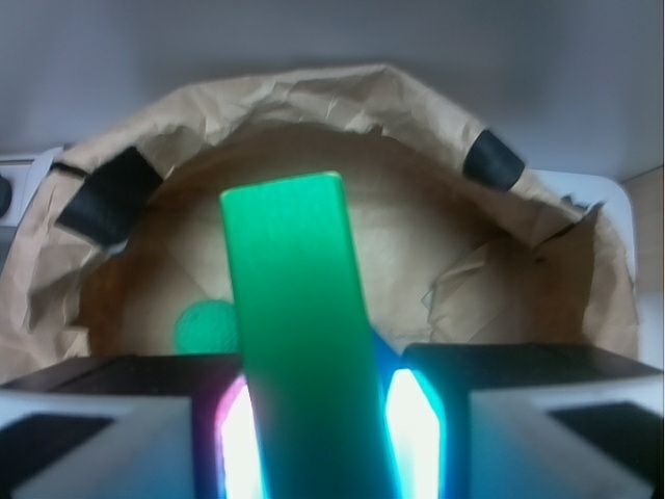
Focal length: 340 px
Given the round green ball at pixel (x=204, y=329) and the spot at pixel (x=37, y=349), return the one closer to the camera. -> Pretty sure it's the spot at pixel (x=37, y=349).
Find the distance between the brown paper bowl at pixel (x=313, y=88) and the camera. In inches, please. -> The brown paper bowl at pixel (x=313, y=88) sits about 5.1 inches away.
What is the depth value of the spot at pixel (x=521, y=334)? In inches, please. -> 8.1 inches, roughly.
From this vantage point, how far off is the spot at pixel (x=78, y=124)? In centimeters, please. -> It's about 20.3 centimeters away.
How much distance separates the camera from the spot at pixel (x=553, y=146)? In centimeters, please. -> It's roughly 18.9 centimeters from the lens.
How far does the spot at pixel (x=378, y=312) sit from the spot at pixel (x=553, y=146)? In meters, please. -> 0.141 meters or so.
